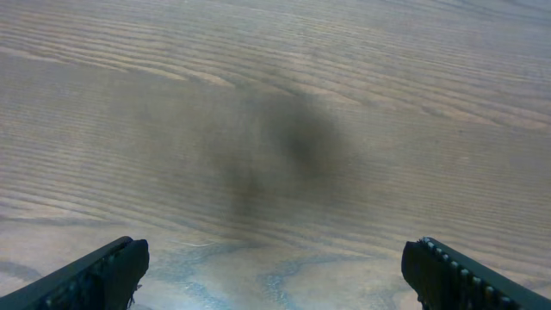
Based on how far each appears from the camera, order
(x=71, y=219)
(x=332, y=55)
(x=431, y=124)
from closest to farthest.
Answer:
(x=71, y=219)
(x=431, y=124)
(x=332, y=55)

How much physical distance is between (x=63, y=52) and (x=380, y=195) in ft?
1.40

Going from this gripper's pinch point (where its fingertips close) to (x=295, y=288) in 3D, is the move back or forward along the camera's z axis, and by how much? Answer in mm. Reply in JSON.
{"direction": "forward", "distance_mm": 172}

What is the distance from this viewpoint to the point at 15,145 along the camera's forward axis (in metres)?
0.30

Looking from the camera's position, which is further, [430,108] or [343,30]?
[343,30]

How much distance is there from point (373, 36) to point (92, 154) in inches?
15.32

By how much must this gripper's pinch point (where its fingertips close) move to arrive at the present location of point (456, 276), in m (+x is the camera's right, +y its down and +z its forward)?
(0.049, -0.001, -0.021)

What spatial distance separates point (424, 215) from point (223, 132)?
0.24 metres

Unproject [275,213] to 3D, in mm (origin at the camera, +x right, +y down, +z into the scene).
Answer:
(-3, 61, 293)

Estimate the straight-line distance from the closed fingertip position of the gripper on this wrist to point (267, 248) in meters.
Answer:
0.19

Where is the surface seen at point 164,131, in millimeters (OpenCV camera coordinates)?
(-131, -28, 320)

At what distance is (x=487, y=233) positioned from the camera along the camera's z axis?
30.0 cm

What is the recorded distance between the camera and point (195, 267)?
268 millimetres

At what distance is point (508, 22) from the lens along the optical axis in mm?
426

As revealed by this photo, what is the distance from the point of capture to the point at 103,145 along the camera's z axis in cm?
30.8

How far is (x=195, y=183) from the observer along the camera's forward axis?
29.9 cm

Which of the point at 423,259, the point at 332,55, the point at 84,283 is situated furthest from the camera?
the point at 332,55

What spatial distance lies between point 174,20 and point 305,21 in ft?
0.60

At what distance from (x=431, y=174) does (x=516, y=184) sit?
10.3cm

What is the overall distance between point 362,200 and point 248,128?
5.99 inches

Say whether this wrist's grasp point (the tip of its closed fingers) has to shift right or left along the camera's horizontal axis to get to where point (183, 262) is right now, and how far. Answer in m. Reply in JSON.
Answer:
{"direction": "left", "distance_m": 0.090}

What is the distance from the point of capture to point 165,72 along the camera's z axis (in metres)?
0.35

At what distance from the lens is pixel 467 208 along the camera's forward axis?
309 millimetres

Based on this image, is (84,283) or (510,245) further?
(510,245)

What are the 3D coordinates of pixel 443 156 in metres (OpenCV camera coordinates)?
(0.198, 0.000, 0.332)

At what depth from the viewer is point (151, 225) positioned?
0.919 ft

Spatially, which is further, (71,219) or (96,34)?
(96,34)
